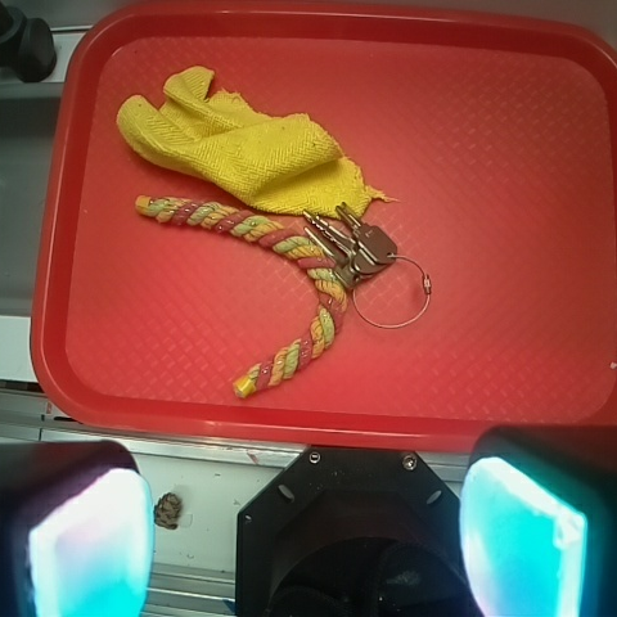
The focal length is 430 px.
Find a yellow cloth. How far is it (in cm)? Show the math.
Pixel: (246, 144)
Edges: (135, 95), (370, 203)
Apparent size = √((370 − 135)² + (203 − 95)²) = 259 px
True size ≈ 16.8 cm
Distance = focal length × true size / apparent size = 430 × 16.8 / 259 = 27.9 cm
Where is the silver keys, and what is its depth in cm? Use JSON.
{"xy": [360, 246], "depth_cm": 27.4}
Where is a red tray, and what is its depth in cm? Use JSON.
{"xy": [519, 193], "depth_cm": 28.3}
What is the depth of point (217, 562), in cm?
27.2
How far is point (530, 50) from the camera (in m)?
0.29
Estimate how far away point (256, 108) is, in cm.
29.5
